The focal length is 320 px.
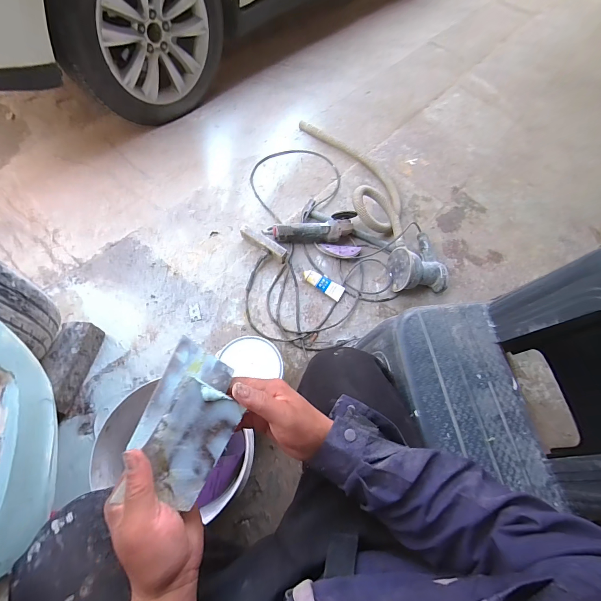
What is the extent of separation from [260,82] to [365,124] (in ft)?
2.127

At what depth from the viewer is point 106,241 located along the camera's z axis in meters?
1.013

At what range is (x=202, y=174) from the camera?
3.945ft

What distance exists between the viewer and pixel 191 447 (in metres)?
0.332

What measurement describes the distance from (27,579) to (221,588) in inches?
8.20

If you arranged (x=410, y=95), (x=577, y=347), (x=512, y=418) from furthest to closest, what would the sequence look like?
(x=410, y=95) → (x=577, y=347) → (x=512, y=418)

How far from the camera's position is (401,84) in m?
1.589

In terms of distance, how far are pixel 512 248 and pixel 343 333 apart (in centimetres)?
75.0

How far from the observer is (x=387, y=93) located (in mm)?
1555

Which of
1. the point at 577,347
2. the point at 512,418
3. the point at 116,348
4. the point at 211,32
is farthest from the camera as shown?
the point at 211,32

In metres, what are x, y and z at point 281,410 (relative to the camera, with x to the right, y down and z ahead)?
(-0.022, 0.124, 0.353)

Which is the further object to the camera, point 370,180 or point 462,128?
point 462,128

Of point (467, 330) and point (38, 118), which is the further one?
point (38, 118)

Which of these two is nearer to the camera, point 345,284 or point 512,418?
point 512,418

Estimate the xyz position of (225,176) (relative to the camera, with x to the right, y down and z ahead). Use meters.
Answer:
(-0.284, -0.469, 1.194)

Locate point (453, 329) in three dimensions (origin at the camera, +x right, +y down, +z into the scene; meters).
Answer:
(0.308, 0.059, 0.633)

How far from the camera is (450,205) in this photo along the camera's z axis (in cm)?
124.5

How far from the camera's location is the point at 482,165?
1370 millimetres

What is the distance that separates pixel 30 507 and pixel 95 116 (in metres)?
1.682

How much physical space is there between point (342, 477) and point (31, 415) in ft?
1.476

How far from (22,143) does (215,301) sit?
1.269 m

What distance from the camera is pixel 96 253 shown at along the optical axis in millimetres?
989

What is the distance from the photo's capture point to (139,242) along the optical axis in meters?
1.011
